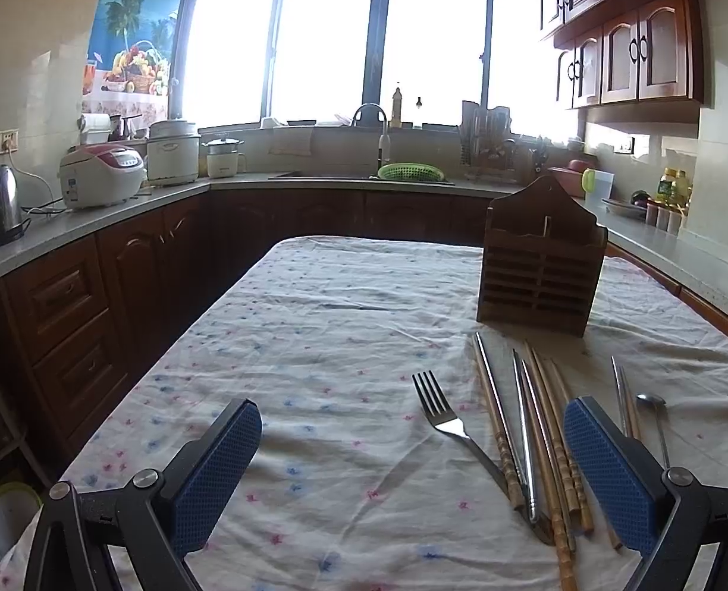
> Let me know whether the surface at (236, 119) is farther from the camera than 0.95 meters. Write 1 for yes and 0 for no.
1
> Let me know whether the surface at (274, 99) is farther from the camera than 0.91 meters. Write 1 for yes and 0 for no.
1
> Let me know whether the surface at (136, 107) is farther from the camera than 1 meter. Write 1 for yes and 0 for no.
1
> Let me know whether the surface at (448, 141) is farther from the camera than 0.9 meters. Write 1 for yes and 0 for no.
1
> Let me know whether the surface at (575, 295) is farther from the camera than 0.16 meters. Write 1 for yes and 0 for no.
1
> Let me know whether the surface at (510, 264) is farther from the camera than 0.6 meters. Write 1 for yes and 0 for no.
0
